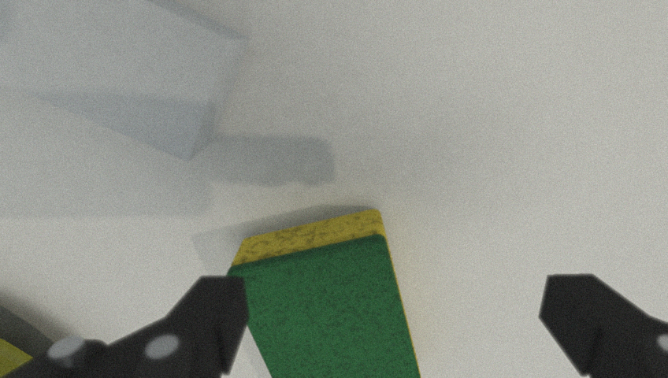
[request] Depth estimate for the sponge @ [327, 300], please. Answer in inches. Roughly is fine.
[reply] 5 in
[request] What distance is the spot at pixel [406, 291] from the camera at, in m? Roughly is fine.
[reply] 0.16 m
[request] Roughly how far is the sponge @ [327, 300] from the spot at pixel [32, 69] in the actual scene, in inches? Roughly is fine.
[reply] 5 in
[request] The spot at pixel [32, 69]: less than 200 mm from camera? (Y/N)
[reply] Y
